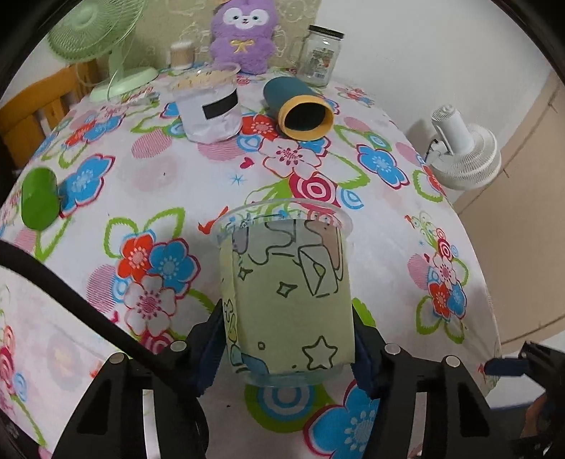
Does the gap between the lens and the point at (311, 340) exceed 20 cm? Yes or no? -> no
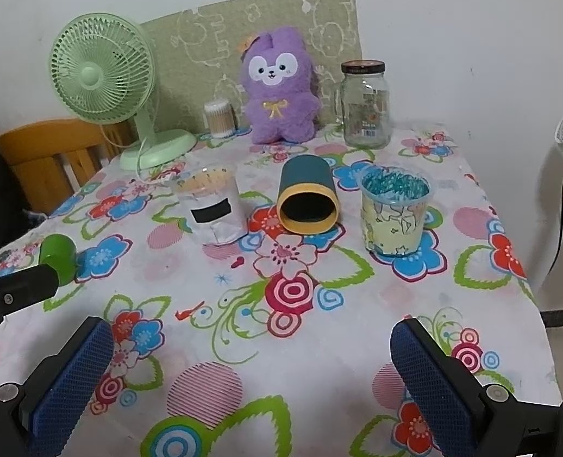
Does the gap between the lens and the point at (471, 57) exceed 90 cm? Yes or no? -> no
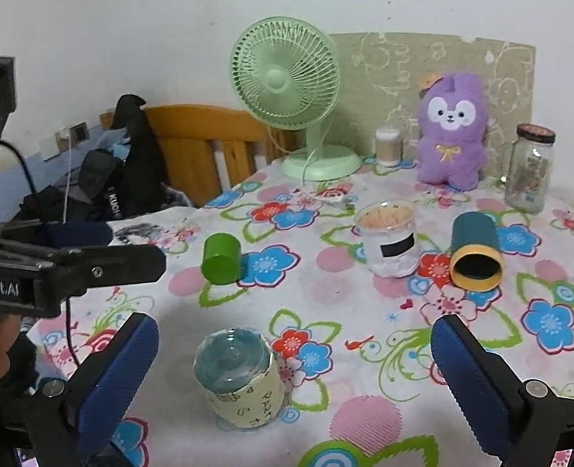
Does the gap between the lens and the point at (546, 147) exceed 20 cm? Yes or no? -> yes
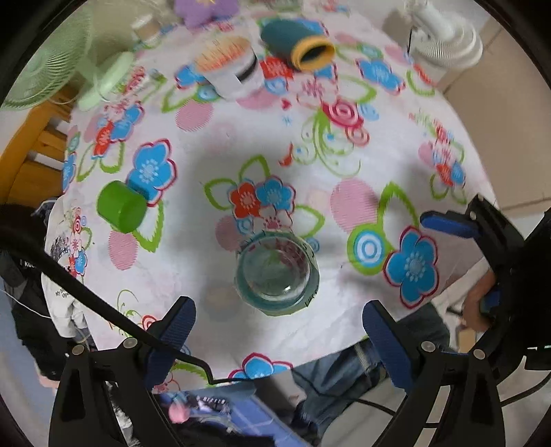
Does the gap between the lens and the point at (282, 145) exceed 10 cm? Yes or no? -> yes
